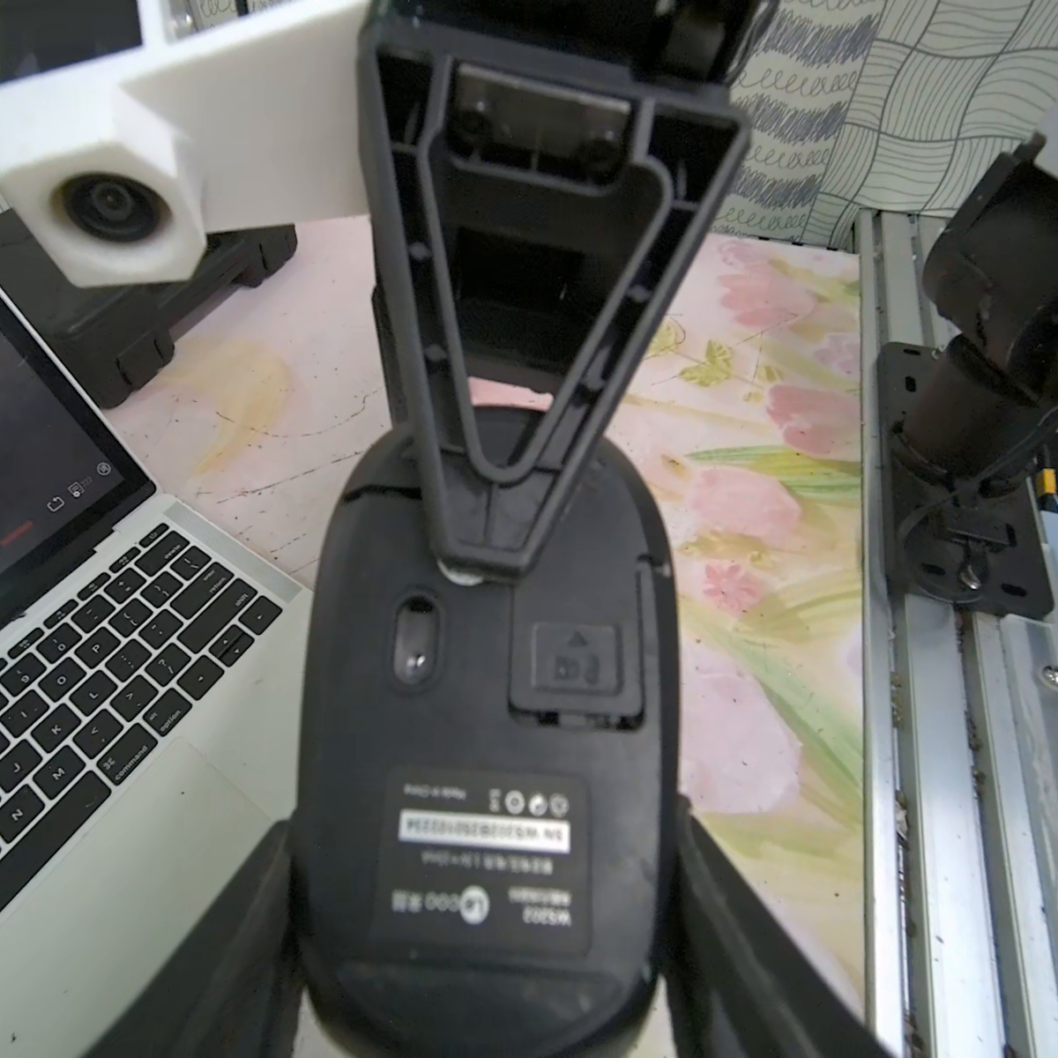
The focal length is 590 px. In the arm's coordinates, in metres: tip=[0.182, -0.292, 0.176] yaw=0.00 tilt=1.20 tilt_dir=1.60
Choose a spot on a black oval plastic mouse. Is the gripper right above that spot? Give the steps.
Black oval plastic mouse: pixel (488, 733)
Going straight down, the gripper lands at: (481, 850)
Error right in the image ≈ 0.004 m
Error up in the image ≈ 0.005 m
Image right, in the arm's axes = (cos(yaw), sin(yaw)) = (cos(0.00), sin(0.00)) = (1.000, 0.000)
Image up, in the arm's axes = (-sin(yaw), cos(yaw)) = (0.000, 1.000)
Move = error right · image right + error up · image up = 0.004 · (1.000, 0.000) + 0.005 · (0.000, 1.000) = (0.004, 0.005) m
New position = tip + move = (0.182, -0.292) + (0.004, 0.005) = (0.186, -0.287) m
Distance to move = √(0.004² + 0.005²) = 0.006 m
Lined up (within 0.02 m)? 0.006 < 0.02, so yes
